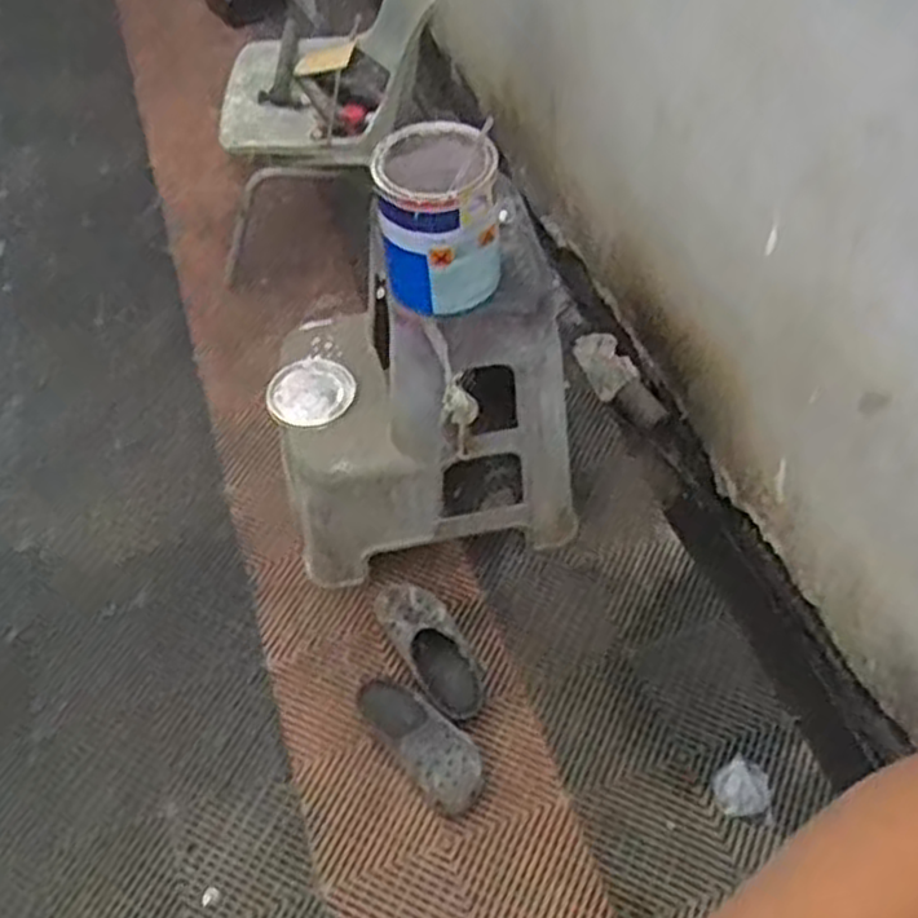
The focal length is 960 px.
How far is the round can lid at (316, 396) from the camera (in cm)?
169.7
